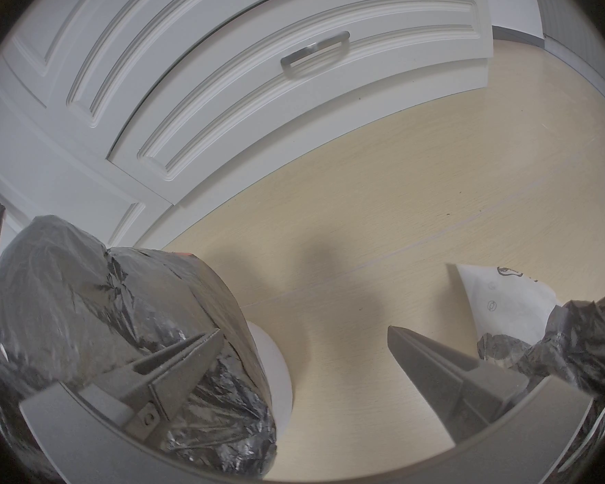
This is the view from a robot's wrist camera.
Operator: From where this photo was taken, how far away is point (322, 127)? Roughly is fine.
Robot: 29 centimeters
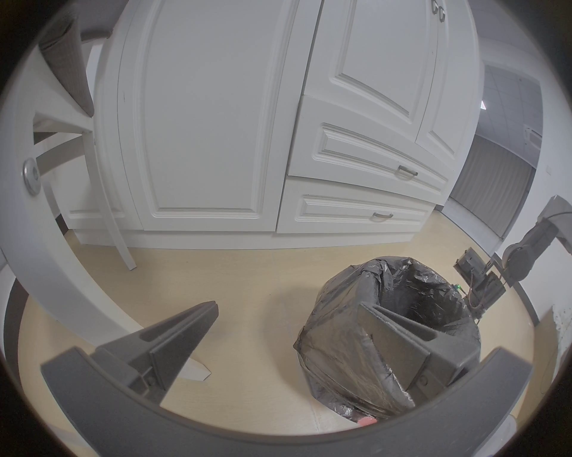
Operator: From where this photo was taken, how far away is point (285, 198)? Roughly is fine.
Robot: 40 centimeters
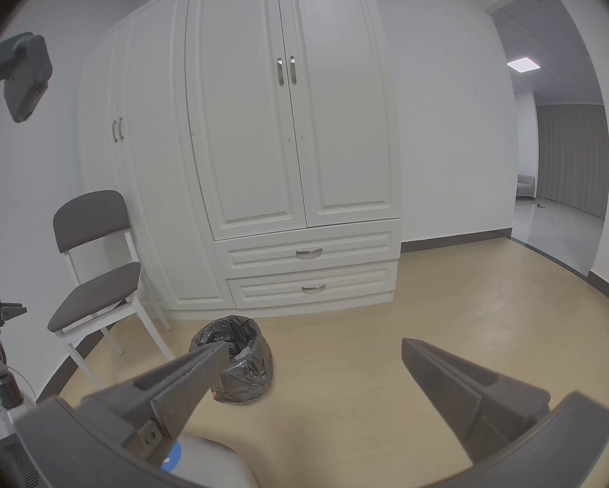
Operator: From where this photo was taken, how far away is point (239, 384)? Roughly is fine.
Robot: 42 centimeters
